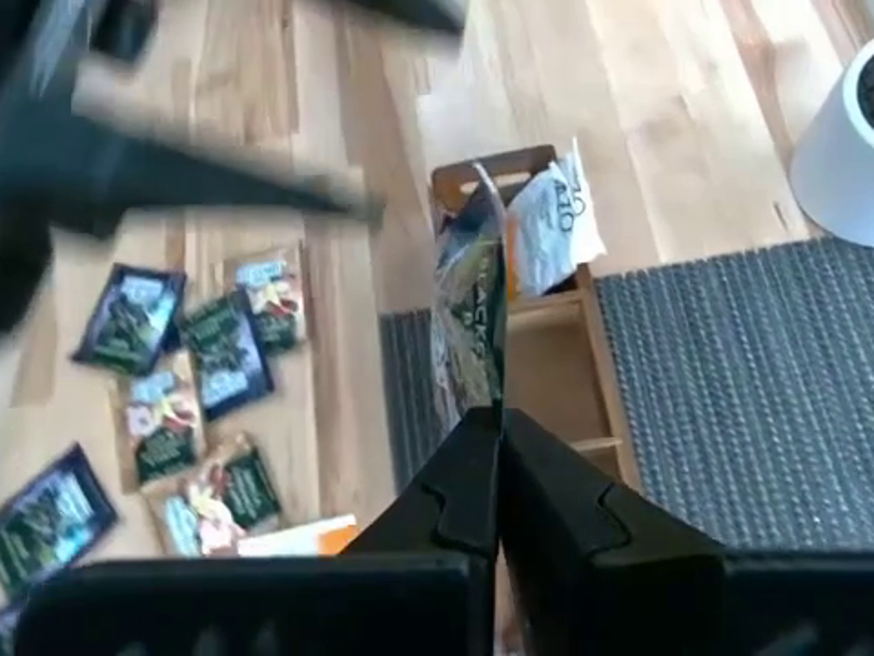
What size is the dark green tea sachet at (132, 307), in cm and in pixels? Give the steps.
Physical size ≈ 7.3 cm
Edges: (117, 370), (143, 267)
Size in the image = √((143 - 117)² + (370 - 267)²) = 106 px
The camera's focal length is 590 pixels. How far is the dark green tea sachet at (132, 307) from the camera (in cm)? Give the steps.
Distance = focal length · physical size / size in the image = 590 · 7.3 / 106 = 40.6 cm
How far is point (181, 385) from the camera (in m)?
0.37
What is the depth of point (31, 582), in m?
0.35
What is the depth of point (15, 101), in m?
0.11
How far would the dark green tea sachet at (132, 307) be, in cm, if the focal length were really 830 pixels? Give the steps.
Distance = focal length · physical size / size in the image = 830 · 7.3 / 106 = 57.2 cm
